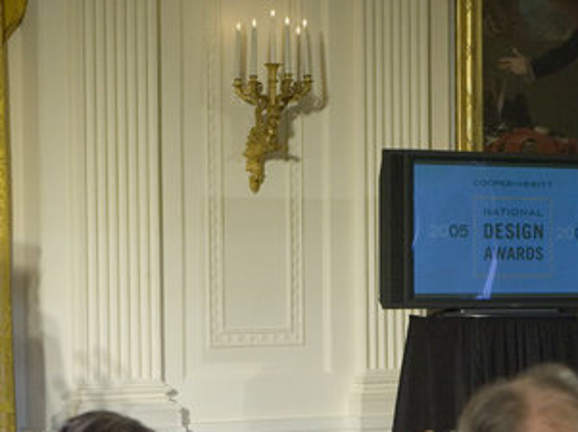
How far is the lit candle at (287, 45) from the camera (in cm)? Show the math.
Edge pixels: (286, 16), (287, 73)
True size ≈ 31.0 cm
Apparent size = √((287 - 286)² + (73 - 16)²) = 57 px
Focal length ≈ 2380 px
Depth = focal length × true size / apparent size = 2380 × 31.0 / 57 = 1294.4 cm
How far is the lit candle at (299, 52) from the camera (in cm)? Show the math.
Edge pixels: (299, 25), (298, 79)
True size ≈ 29.3 cm
Apparent size = √((299 - 298)² + (79 - 25)²) = 54 px
Depth = focal length × true size / apparent size = 2380 × 29.3 / 54 = 1291.4 cm
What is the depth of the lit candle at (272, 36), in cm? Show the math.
Edge pixels: (271, 9), (271, 62)
True size ≈ 28.6 cm
Apparent size = 62 - 9 = 53 px
Depth = focal length × true size / apparent size = 2380 × 28.6 / 53 = 1284.3 cm
